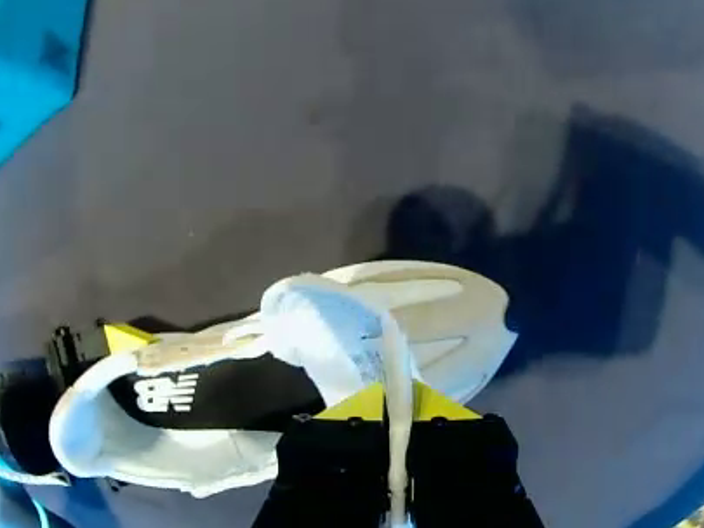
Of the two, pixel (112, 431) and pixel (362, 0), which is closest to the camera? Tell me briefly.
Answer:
pixel (112, 431)
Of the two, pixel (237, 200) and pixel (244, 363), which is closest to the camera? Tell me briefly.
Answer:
pixel (244, 363)
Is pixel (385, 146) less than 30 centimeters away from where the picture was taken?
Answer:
Yes.
